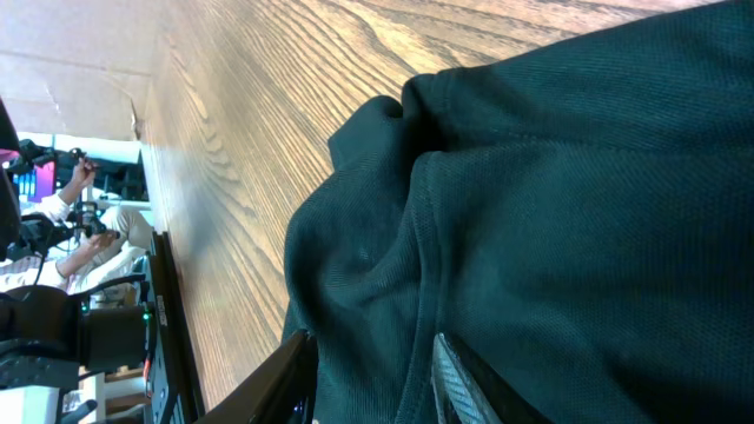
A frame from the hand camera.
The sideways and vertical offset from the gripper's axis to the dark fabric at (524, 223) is 4.5 centimeters right and 2.0 centimeters up.
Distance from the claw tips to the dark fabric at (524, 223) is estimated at 5.8 centimeters.
